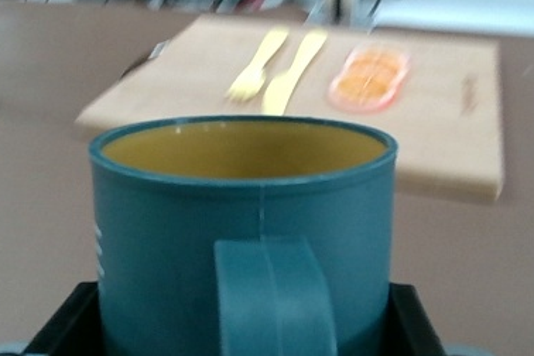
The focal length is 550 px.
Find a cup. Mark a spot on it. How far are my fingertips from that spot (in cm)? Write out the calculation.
Where the fingertips would meet: pixel (245, 323), depth ≈ 16.4 cm
Cup: pixel (245, 223), depth ≈ 11.2 cm
Ahead = object depth − fingertip depth = 11.2 − 16.4 = -5.2 cm
Right of the fingertips ≈ 0.3 cm
Down from the fingertips ≈ -4.0 cm
Straight-line distance = √(ahead² + right² + down²) = √((-5.2)² + 0.3² + (-4.0)²) = 6.6 cm
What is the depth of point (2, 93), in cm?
52.6
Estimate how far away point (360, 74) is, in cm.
48.7
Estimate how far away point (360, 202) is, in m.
0.122
